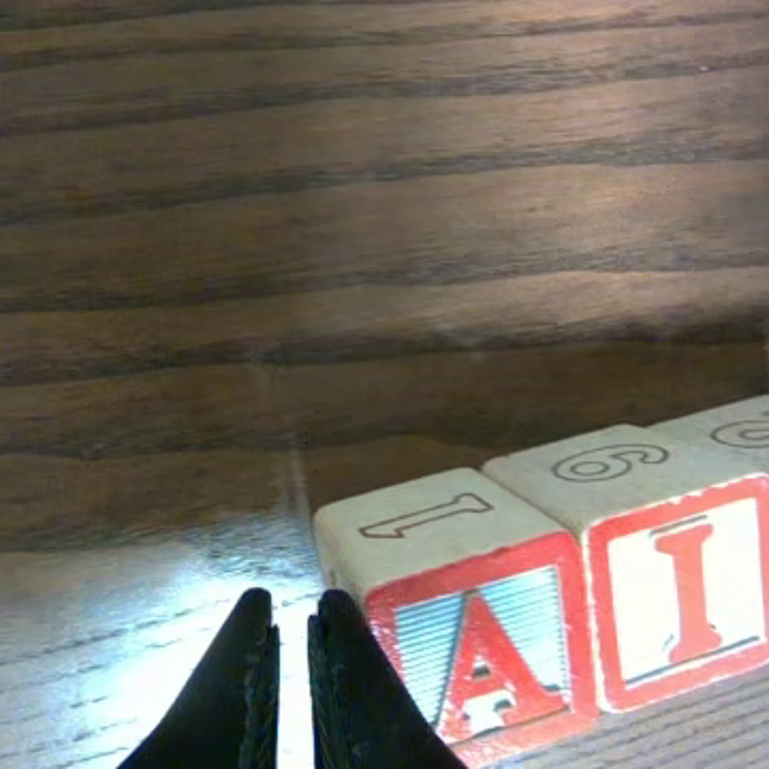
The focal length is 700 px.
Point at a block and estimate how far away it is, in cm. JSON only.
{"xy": [661, 503], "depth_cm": 9.2}
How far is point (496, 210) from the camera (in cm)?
11.2
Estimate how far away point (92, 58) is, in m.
0.10
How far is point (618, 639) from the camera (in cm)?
9.3
